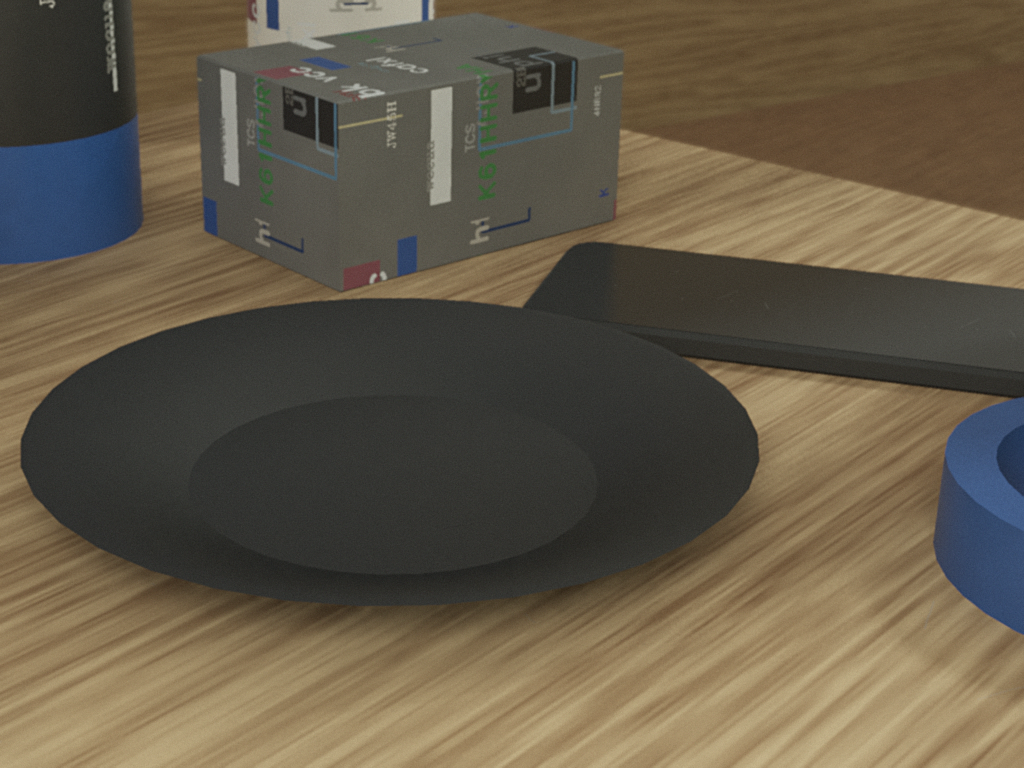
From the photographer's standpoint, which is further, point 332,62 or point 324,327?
point 332,62

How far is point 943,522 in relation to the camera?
0.424 meters

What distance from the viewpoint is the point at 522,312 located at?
0.523m

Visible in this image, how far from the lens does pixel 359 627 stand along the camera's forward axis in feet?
1.293

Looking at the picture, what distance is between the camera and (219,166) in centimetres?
62.2

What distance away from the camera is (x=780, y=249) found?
639 millimetres

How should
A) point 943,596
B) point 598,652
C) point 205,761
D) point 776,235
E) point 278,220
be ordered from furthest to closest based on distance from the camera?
point 776,235 > point 278,220 > point 943,596 > point 598,652 > point 205,761

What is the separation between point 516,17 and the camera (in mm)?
3997

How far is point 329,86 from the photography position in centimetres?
57.9

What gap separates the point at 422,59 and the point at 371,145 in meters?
0.056

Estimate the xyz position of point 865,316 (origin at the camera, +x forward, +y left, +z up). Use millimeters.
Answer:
(556, -108, 21)

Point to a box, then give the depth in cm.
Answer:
(407,145), 58.6 cm

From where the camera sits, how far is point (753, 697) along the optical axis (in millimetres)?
372

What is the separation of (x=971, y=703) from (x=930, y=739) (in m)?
0.018

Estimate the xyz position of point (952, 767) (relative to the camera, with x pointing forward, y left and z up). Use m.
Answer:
(0.351, -0.085, -0.074)

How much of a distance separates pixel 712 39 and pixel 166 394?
158.68 inches

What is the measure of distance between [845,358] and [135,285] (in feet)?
0.751

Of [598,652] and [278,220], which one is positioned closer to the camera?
[598,652]
